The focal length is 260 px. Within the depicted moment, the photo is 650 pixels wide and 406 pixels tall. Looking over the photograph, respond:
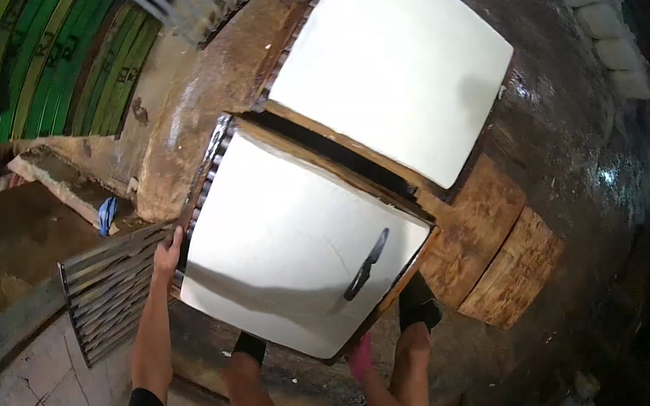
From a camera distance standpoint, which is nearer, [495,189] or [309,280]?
[309,280]

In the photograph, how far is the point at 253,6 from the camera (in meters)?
0.642

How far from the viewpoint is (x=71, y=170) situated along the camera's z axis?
28.71 inches

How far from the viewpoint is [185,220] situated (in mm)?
546

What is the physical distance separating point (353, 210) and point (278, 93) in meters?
0.296

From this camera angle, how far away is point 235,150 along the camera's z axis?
1.581ft

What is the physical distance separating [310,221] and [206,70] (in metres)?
0.593

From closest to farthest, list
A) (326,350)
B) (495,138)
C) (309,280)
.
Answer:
(309,280) < (326,350) < (495,138)

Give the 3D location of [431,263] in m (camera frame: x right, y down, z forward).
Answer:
(0.432, 0.239, 0.961)

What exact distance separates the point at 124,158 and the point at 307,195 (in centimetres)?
80.6

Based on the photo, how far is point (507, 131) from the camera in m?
0.829

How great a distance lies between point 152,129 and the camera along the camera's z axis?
0.744 metres

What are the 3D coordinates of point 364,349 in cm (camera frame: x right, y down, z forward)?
(11.4, 39.6, 61.7)

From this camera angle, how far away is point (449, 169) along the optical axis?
1.856 ft

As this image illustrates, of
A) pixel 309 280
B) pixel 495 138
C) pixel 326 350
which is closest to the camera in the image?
pixel 309 280

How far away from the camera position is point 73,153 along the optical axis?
2.474 feet

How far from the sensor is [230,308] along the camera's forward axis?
58.1 centimetres

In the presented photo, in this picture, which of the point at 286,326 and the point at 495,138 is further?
the point at 495,138

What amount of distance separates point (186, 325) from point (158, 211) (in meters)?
0.625

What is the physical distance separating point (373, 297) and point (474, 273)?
0.663 m

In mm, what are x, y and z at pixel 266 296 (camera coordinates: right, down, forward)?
(-137, 224, 577)

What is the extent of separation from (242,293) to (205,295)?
10.5 centimetres
